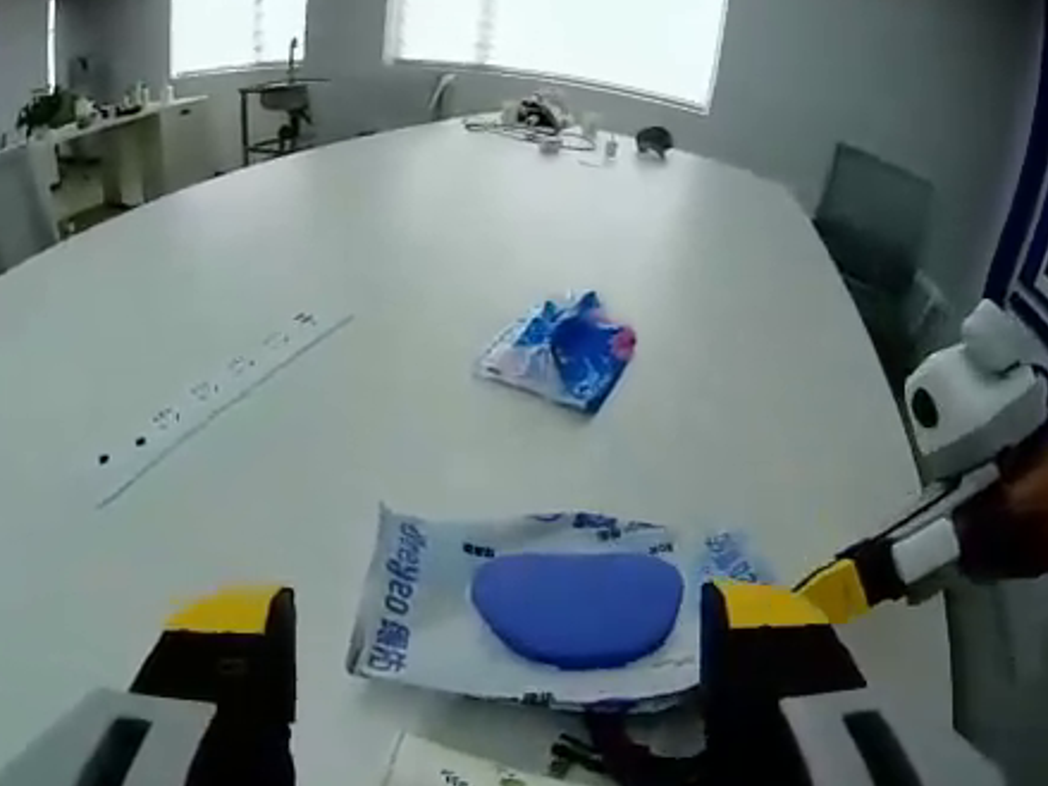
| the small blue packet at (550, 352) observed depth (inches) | 15.3 |
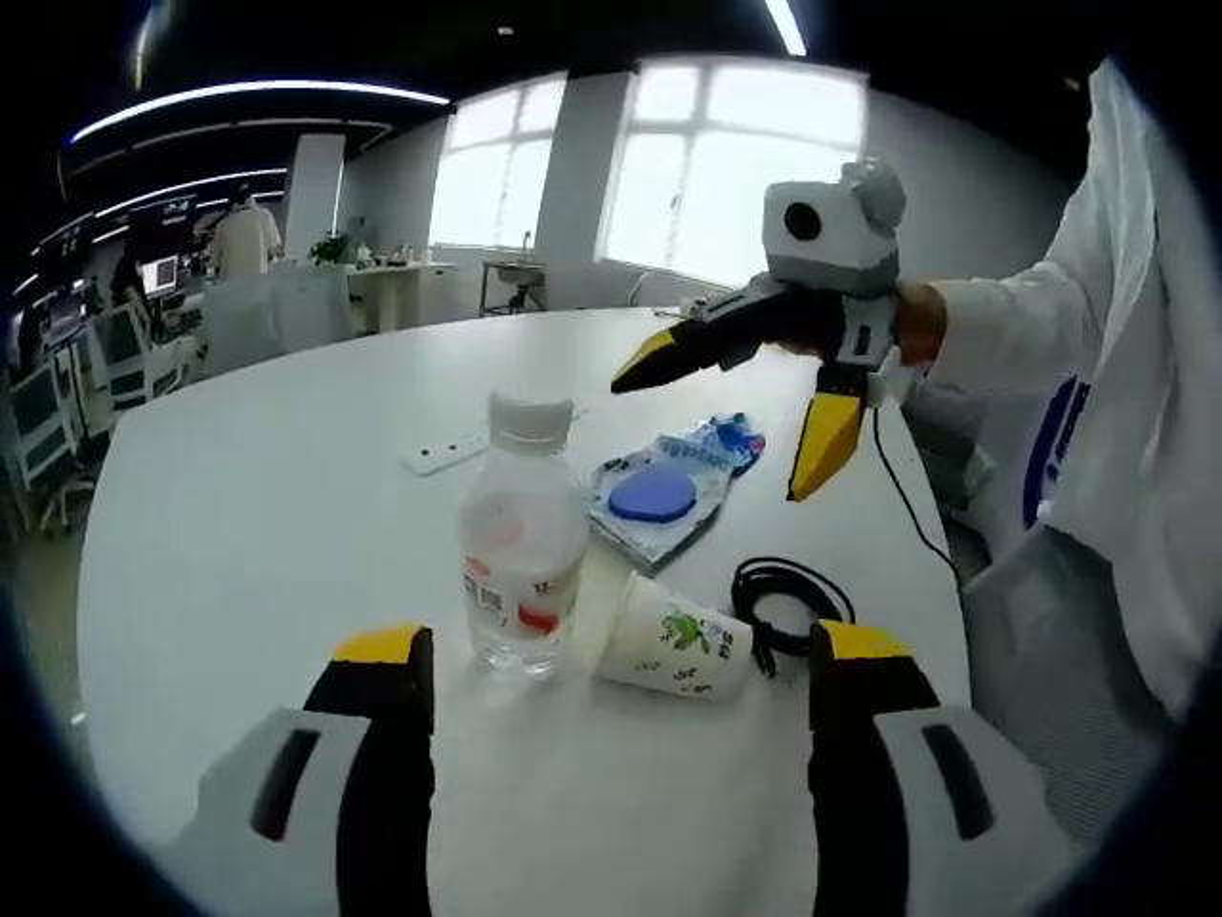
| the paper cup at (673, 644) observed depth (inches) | 7.8 |
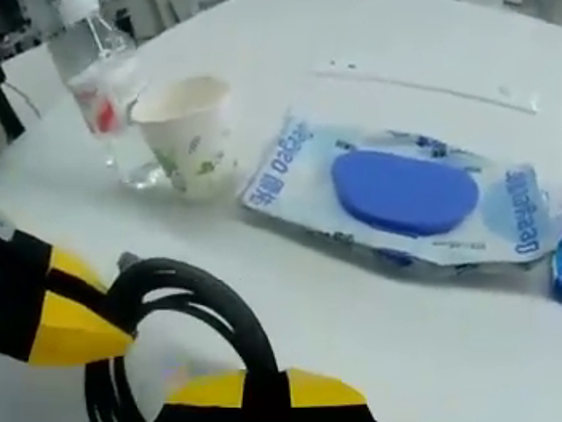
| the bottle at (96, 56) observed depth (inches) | 8.0 |
